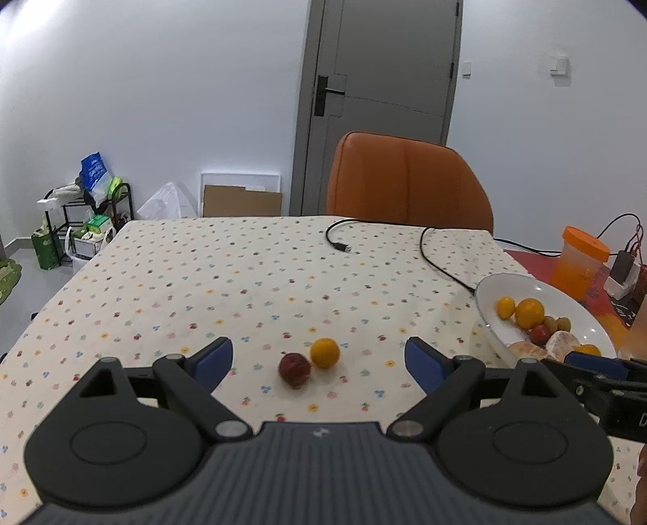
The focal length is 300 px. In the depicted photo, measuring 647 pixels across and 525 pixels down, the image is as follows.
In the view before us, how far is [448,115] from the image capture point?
1489mm

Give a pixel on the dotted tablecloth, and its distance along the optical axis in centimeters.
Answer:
[251, 283], 33.1 centimeters

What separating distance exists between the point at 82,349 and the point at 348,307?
27.2cm

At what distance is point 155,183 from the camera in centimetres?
152.3

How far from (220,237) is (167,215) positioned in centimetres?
118.5

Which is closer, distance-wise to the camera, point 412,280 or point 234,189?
point 412,280

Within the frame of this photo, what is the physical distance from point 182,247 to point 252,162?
1309 mm

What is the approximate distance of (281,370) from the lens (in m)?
0.217

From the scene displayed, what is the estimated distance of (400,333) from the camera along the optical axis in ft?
0.918

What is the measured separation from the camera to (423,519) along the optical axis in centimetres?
3.4

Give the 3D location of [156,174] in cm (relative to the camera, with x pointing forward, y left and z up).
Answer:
(149.8, 95.5, 55.5)

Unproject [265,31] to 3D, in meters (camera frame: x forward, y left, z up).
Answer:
(1.193, 0.293, 1.250)

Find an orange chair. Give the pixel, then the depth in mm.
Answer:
[409, 182], 674 mm

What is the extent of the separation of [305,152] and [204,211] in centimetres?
64.8

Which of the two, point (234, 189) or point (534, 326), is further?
point (234, 189)

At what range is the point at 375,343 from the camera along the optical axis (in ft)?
0.875

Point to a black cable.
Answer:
(422, 246)

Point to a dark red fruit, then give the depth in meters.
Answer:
[294, 370], 0.213 meters

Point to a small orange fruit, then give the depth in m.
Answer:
(324, 353), 0.230 m

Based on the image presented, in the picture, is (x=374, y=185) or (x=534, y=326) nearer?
(x=534, y=326)

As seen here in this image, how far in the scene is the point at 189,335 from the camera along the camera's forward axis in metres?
0.249

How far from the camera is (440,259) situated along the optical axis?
43.6 cm
